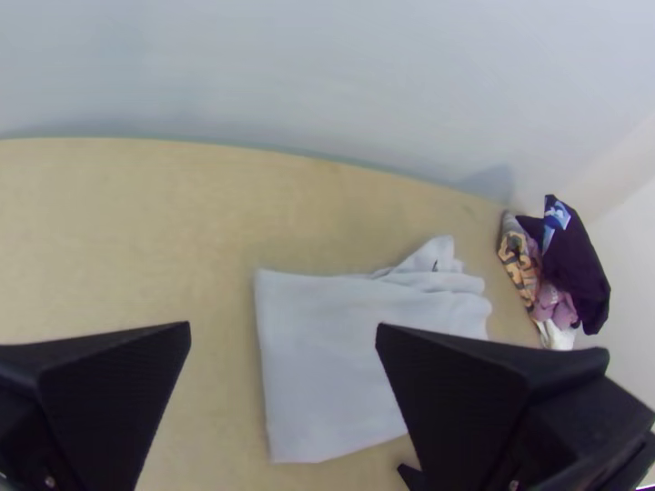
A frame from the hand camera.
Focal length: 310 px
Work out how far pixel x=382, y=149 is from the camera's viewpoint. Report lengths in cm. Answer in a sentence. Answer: In camera coordinates, pixel x=382, y=149 has a depth of 50.3 cm.
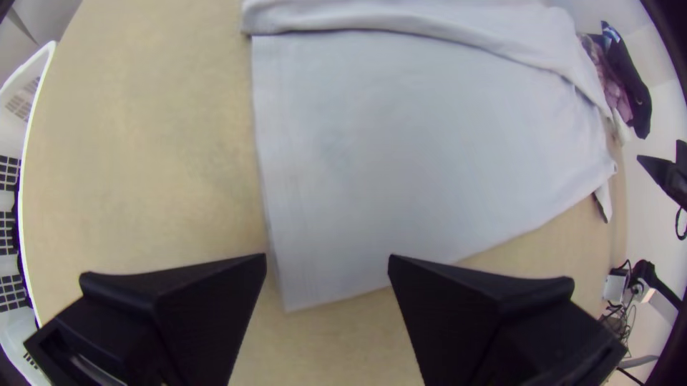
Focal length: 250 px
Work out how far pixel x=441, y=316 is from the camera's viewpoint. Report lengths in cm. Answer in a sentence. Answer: In camera coordinates, pixel x=441, y=316 has a depth of 6.5 cm.
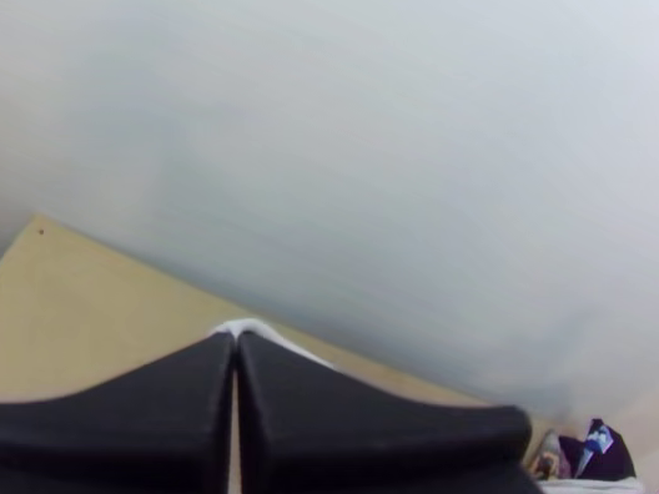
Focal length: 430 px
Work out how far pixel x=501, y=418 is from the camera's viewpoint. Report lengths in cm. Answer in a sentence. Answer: In camera coordinates, pixel x=501, y=418 has a depth of 4.7 cm.
